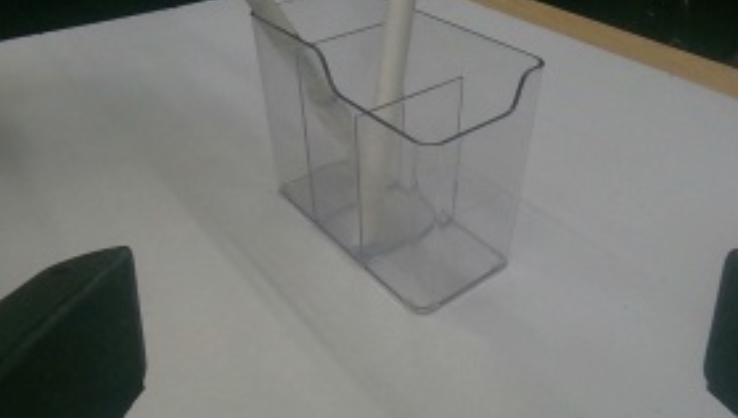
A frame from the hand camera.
- depth of the surface at column 331, row 297: 261 mm
- the surface at column 461, row 234 camera range: 238 mm
- distance camera to the surface at column 461, row 120: 262 mm
